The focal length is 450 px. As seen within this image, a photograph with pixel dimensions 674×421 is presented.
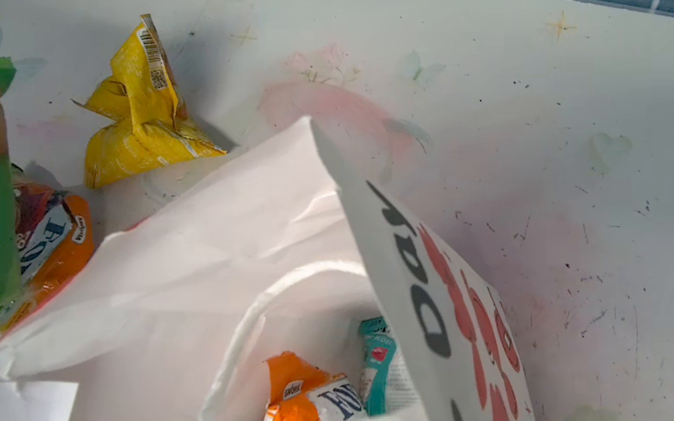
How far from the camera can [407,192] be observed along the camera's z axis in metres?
0.394

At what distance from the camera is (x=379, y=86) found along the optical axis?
444 millimetres

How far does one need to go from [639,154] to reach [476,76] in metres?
0.165

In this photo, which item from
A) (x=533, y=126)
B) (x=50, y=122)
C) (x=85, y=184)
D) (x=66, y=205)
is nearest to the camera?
(x=533, y=126)

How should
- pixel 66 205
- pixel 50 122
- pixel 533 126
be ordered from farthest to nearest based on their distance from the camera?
pixel 50 122 → pixel 66 205 → pixel 533 126

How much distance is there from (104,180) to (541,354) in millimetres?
406

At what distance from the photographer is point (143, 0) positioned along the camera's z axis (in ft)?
1.891

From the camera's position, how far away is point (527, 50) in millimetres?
409

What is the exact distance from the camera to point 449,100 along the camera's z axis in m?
0.416

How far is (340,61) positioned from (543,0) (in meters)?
0.215

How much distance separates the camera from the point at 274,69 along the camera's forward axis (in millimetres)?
486

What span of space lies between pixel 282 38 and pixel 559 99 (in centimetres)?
29.0

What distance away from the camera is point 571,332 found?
0.313 m

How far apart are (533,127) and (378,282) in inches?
13.39

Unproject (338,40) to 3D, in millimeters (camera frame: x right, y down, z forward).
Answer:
(8, -163, 479)

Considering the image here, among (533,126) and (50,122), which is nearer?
(533,126)

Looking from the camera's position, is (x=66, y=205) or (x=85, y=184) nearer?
(x=66, y=205)

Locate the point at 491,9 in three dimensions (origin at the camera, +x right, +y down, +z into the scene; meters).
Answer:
(0.160, -0.192, 0.437)

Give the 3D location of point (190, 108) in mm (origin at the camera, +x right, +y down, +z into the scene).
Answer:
(-135, -94, 497)

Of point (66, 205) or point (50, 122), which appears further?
point (50, 122)

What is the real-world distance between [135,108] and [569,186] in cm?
36.6

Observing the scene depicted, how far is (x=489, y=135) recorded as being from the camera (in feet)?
1.282

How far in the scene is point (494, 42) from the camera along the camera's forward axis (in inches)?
16.65
